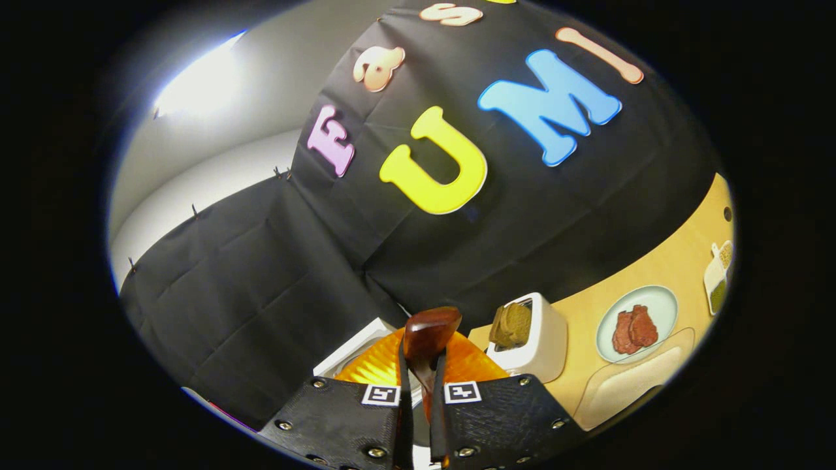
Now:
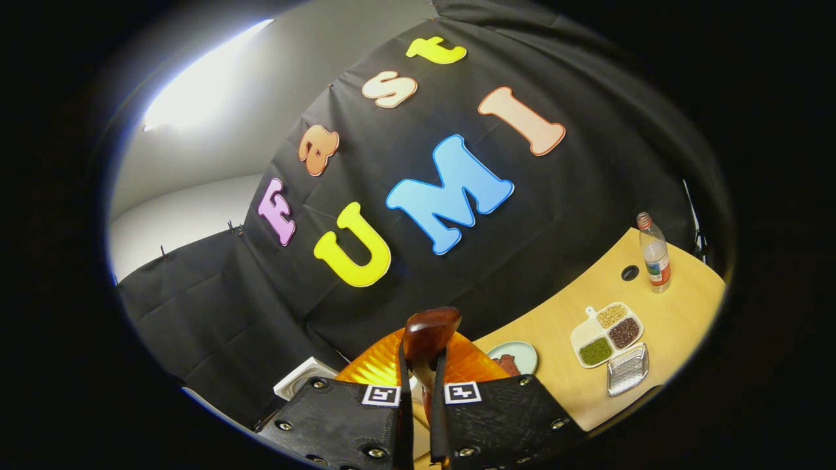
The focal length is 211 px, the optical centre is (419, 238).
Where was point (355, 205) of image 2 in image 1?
[436, 109]
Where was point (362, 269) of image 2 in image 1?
[447, 189]
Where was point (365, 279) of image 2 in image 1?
[450, 202]
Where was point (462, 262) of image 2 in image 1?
[577, 178]
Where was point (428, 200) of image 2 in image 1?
[531, 102]
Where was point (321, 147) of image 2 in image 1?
[382, 64]
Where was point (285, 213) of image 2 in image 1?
[340, 138]
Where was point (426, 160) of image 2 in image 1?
[519, 65]
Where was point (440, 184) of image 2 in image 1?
[543, 88]
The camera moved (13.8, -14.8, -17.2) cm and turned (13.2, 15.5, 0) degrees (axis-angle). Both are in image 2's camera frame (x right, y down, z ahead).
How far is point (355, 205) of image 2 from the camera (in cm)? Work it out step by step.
In image 1: (436, 109)
Lens distortion: too large to triangulate
Estimated depth: about 75.4 cm
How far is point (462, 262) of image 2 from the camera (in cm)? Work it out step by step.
In image 1: (577, 178)
Lens distortion: too large to triangulate
Estimated depth: about 69.9 cm
